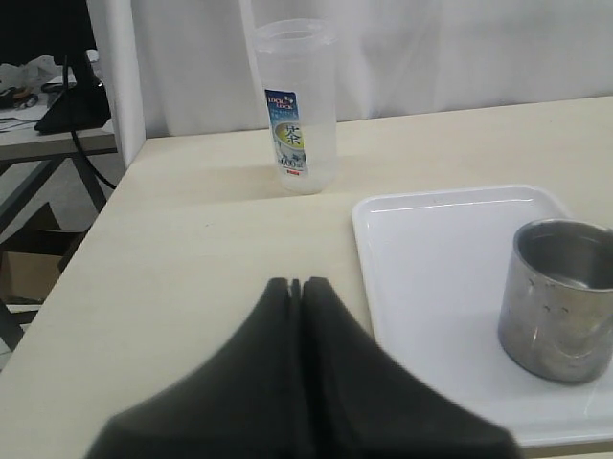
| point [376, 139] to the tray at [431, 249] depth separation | 20.2 centimetres |
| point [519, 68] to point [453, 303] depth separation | 28.4 centimetres |
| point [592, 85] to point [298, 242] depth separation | 21.5 centimetres |
